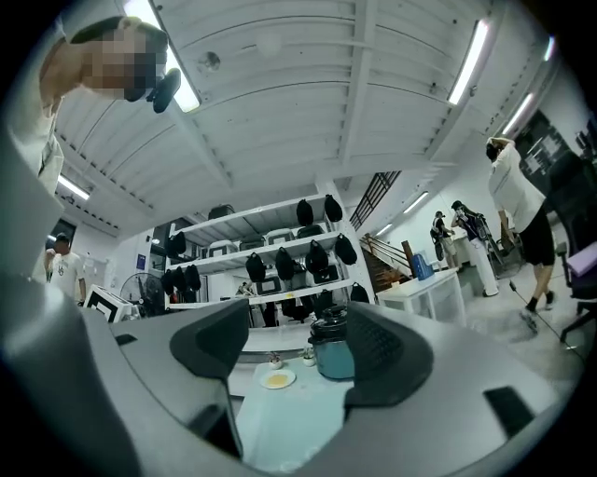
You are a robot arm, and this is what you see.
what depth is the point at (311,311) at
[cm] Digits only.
196.6

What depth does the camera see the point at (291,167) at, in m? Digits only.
2.225

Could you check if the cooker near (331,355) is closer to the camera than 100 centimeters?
Yep

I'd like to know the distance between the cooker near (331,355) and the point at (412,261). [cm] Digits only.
160.1

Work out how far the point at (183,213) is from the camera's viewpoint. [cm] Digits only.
231.8

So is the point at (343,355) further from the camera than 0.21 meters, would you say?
Yep

